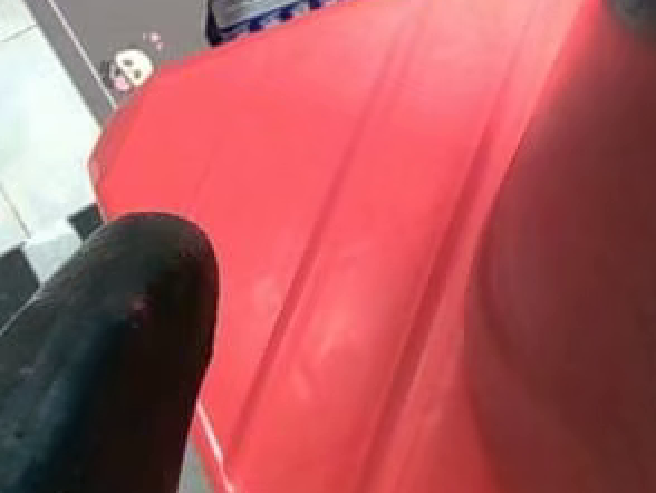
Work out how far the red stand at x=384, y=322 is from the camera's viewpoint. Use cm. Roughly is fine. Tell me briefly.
The red stand at x=384, y=322 has a depth from the camera of 34 centimeters.
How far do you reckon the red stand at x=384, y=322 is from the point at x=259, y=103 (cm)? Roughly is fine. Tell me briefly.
The distance of the red stand at x=384, y=322 from the point at x=259, y=103 is about 10 centimeters.
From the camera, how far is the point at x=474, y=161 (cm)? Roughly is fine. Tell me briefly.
Along the camera's viewing axis, the point at x=474, y=161 is 35 centimeters out.
